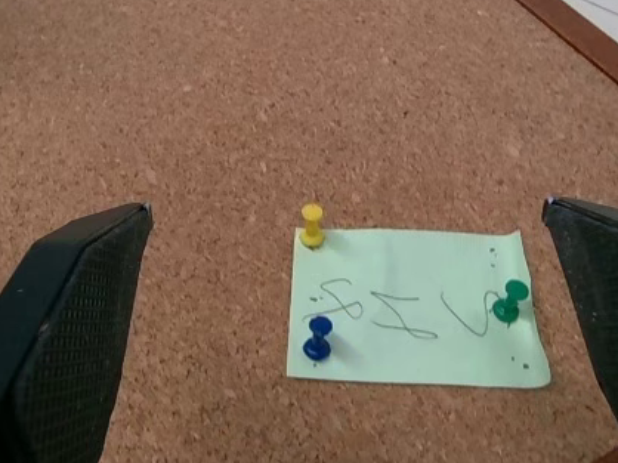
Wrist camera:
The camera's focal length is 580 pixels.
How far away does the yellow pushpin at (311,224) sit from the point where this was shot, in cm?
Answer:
18.5 centimeters
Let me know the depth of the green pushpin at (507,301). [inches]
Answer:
6.8 inches
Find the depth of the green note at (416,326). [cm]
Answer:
17.4 centimeters
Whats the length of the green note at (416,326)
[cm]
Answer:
7.3 centimeters
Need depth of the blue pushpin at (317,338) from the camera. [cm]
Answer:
16.8 centimeters
